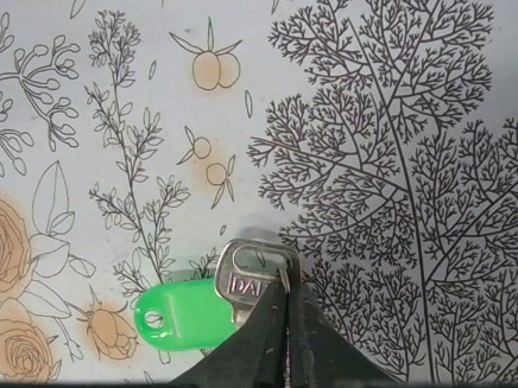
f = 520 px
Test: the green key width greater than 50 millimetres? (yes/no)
no

